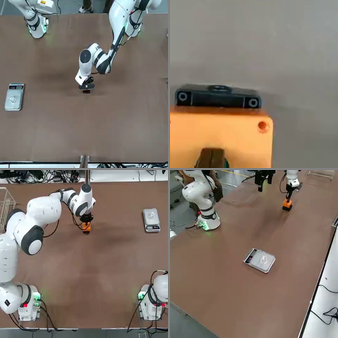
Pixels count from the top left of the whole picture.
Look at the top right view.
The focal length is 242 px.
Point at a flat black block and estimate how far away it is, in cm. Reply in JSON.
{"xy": [217, 97], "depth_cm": 19.3}
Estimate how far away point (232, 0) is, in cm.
21.3
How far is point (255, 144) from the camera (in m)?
0.165
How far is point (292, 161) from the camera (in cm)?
23.1
